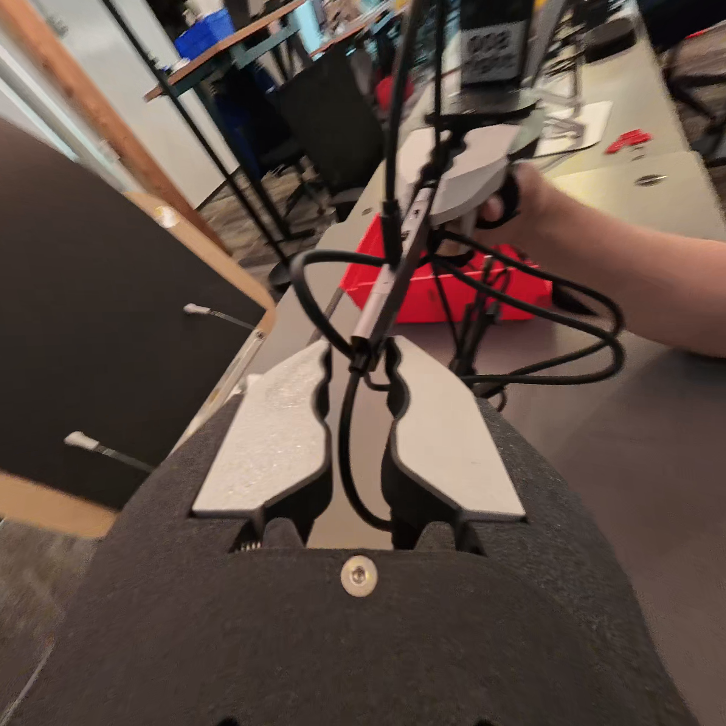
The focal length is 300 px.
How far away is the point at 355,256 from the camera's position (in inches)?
5.19

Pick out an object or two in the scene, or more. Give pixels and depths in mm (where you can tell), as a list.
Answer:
- grey table (628, 452): 302 mm
- red bin (452, 290)
- black USB-C plug (393, 231): 117 mm
- slim grey hub (393, 283): 123 mm

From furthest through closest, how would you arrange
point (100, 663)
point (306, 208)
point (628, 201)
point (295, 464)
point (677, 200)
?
point (306, 208)
point (628, 201)
point (677, 200)
point (295, 464)
point (100, 663)

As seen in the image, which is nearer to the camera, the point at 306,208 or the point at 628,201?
the point at 628,201

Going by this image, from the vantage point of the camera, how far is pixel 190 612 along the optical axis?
4.5 cm

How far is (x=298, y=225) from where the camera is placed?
286.6 centimetres

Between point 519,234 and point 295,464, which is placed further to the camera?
point 519,234

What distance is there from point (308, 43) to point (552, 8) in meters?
4.710

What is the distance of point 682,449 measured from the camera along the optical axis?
0.944 ft

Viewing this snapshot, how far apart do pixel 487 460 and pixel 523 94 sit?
0.809 feet

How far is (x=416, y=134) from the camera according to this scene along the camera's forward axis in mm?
199

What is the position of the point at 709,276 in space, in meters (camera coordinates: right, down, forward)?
(0.303, -0.076, 0.266)

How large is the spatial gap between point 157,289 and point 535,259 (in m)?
0.415

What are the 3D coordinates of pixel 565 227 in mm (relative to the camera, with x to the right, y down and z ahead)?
(178, -119, 267)

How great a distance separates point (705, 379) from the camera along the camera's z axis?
12.41 inches

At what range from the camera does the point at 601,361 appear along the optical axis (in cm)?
37.0

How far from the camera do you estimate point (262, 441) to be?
7.8cm

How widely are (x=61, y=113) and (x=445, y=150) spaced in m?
5.118
